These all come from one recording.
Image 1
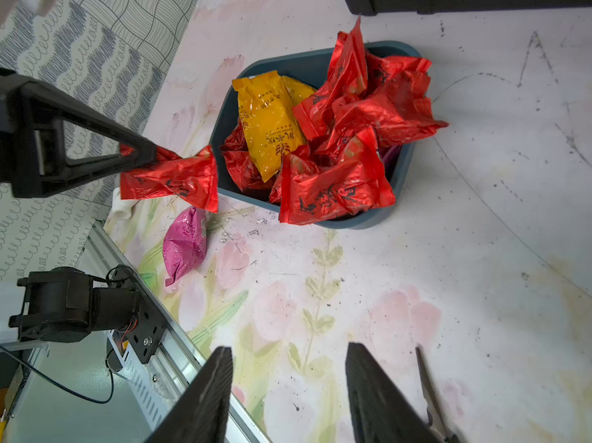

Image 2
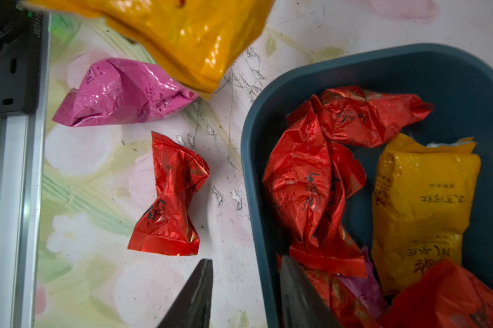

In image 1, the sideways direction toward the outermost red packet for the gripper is left.
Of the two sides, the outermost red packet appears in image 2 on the right.
